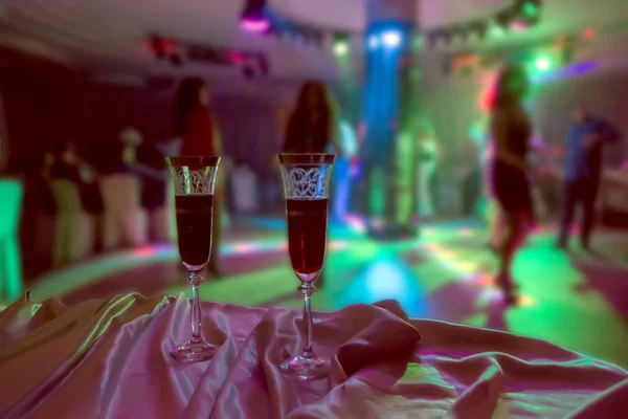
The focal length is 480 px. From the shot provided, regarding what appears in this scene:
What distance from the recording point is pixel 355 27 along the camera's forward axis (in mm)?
6926

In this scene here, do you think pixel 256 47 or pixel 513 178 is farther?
pixel 256 47

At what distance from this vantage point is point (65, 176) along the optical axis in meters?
4.25

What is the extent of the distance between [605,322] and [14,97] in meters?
8.87

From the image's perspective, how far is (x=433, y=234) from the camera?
6.13 m

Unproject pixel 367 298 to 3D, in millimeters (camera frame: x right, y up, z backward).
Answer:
(362, -595, -3197)

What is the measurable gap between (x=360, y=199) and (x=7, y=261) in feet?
19.8

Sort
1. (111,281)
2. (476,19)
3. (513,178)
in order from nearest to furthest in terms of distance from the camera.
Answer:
(513,178), (111,281), (476,19)

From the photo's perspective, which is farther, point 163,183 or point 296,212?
point 163,183

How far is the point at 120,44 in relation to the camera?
23.9 ft

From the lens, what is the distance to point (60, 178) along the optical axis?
164 inches

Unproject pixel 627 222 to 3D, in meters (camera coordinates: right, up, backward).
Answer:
(4.28, -0.18, -6.50)

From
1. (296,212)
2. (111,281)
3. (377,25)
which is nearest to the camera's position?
(296,212)

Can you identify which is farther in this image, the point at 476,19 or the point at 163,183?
the point at 476,19

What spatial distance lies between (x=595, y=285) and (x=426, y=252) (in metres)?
1.59

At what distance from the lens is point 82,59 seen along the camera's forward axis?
7.96 metres

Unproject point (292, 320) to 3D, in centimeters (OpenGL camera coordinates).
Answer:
(-4, -20, -87)

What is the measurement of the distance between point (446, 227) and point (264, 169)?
5.58 meters

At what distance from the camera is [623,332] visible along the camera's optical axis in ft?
8.43

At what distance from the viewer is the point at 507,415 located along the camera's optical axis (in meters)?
0.58

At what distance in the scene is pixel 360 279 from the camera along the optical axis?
12.1 ft

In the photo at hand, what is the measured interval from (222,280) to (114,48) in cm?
551

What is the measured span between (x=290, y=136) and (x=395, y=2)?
9.26 ft
